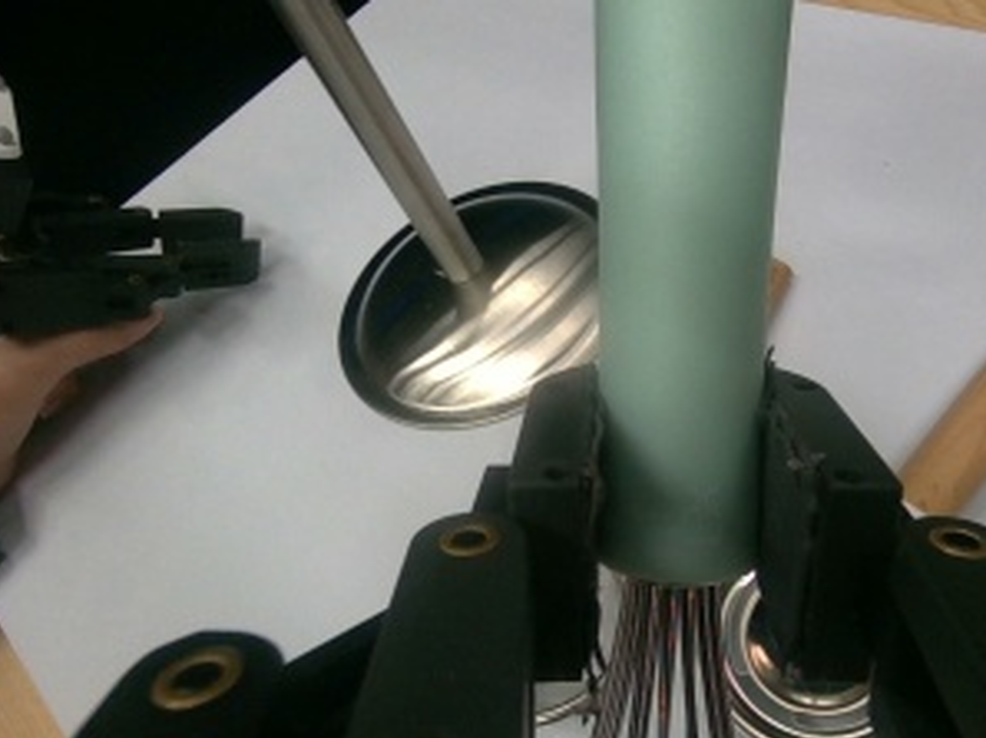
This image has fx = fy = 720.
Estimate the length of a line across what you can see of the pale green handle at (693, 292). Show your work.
Real size ≈ 2.0 cm
Endpoints: (603, 292), (762, 292)
Apparent size = 762 - 603 = 159 px
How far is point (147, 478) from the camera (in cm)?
34.0
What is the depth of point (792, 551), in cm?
7.9
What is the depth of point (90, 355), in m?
0.33
